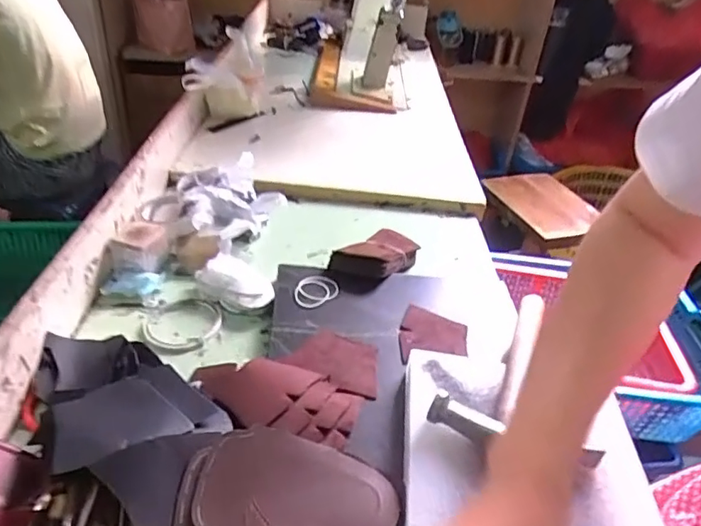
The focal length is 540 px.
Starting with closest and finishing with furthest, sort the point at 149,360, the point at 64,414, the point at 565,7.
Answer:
the point at 64,414, the point at 149,360, the point at 565,7

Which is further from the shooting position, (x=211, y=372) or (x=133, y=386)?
(x=211, y=372)

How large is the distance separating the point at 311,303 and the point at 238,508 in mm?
287

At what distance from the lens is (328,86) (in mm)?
1318

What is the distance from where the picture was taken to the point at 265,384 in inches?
20.80

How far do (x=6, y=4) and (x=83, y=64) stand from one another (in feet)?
0.591

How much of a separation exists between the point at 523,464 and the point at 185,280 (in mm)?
496

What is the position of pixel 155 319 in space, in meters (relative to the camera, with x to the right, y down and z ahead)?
(-0.232, 0.066, 0.629)

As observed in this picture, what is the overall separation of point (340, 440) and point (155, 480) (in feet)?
0.531

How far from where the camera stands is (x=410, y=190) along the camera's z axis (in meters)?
2.160

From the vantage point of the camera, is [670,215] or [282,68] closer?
[670,215]

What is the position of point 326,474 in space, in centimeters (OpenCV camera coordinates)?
(-2.0, 17.4, 44.0)

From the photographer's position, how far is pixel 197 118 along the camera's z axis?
3.454ft

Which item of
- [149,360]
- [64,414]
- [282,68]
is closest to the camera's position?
[64,414]

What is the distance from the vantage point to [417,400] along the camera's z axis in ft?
1.705

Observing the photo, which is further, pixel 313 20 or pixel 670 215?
pixel 313 20

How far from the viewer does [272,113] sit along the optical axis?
1.171m

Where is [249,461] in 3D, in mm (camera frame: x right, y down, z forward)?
(-83, 164, 437)

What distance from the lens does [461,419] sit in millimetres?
468

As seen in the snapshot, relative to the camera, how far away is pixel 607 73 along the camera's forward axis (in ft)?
7.602

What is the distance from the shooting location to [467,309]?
1.066 meters

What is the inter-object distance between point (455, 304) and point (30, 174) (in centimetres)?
101.6

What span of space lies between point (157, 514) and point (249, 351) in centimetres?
22.3
